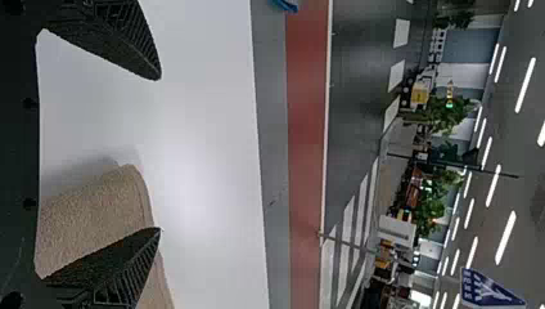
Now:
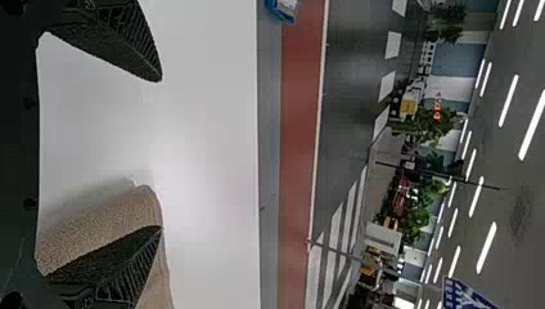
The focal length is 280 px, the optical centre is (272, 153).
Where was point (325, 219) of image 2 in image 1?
[337, 213]
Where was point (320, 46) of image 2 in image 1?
[326, 36]
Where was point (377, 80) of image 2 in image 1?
[386, 70]
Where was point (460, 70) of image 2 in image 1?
[473, 56]
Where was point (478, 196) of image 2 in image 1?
[495, 185]
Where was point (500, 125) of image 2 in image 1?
[517, 111]
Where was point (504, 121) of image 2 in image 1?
[521, 107]
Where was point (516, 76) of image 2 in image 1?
[532, 60]
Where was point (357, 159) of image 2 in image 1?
[368, 151]
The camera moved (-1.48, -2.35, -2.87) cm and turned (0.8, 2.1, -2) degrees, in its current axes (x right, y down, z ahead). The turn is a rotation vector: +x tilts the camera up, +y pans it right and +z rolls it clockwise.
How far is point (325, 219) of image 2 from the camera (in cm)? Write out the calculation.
Same point in image 1: (337, 213)
Lens distortion: small
With the camera's turn undone = (337, 213) rotated by (-0.8, -2.1, 2) degrees = (324, 219)
Parallax in x = 324 - 325 = -1 px, too small to triangulate
Depth ≈ 428.6 cm
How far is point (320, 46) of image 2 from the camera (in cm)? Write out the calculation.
Same point in image 1: (326, 36)
Lens distortion: small
With the camera's turn undone = (326, 36) rotated by (-0.8, -2.1, 2) degrees = (319, 43)
Parallax in y = 43 - 46 = -3 px, too small to triangulate
Depth ≈ 281.7 cm
